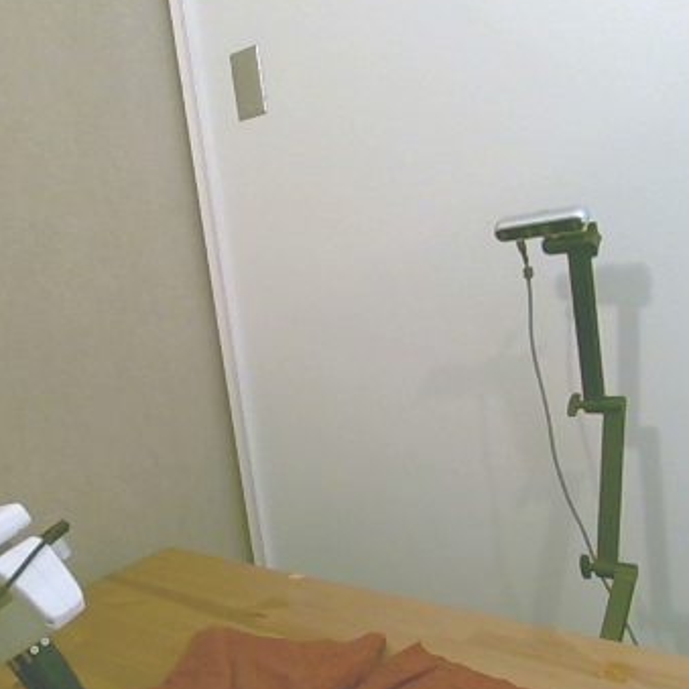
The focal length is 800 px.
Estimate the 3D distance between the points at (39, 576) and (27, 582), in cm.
1.1
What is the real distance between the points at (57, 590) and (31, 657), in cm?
8.8
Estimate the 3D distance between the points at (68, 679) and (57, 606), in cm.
10.3
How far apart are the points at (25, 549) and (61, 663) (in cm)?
12.0
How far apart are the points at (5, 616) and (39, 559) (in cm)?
6.4
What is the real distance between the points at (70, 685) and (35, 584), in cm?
12.2
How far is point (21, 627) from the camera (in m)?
0.649
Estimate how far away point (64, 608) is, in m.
0.629
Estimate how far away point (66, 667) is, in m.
0.694
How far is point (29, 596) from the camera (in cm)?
61.7
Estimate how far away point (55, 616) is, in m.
0.624
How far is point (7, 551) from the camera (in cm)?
62.8
